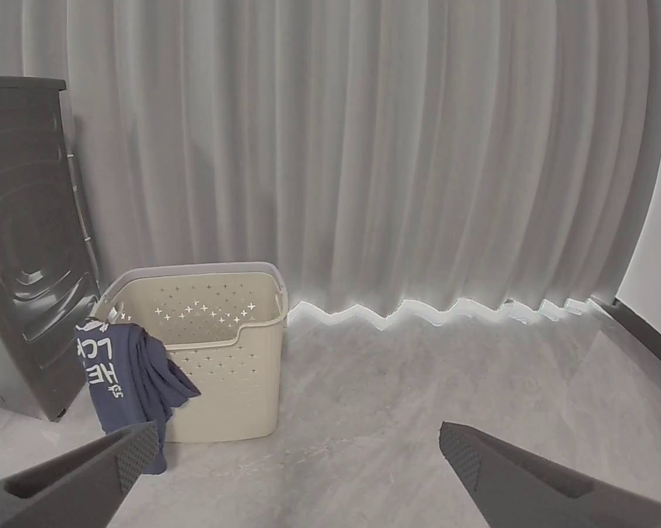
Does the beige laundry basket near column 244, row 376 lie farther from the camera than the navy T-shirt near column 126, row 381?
yes
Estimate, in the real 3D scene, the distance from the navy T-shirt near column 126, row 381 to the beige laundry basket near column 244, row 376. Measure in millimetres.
214 millimetres
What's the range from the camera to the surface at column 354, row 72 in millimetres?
I'd say 757 millimetres.
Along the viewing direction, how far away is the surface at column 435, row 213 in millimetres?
Roughly 1015 millimetres from the viewpoint.
